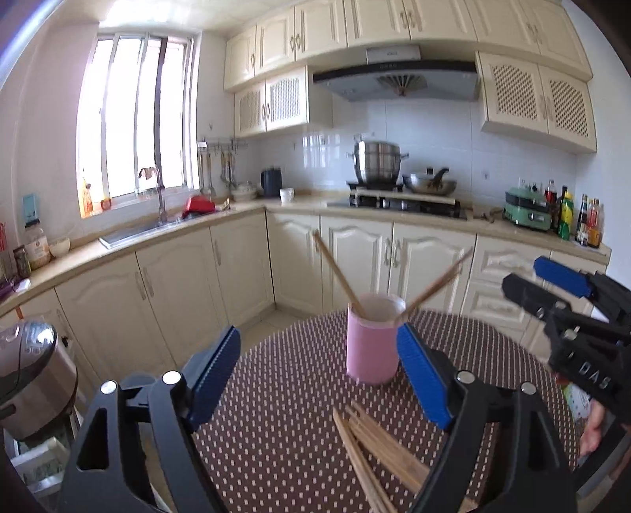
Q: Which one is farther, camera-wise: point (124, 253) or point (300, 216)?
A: Point (300, 216)
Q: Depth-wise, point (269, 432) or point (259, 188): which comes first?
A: Point (269, 432)
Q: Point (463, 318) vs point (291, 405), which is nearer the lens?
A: Point (291, 405)
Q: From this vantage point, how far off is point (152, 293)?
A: 92.9 centimeters
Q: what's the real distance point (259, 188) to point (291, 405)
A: 187.5 centimeters
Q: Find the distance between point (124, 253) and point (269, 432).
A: 96.1 centimeters
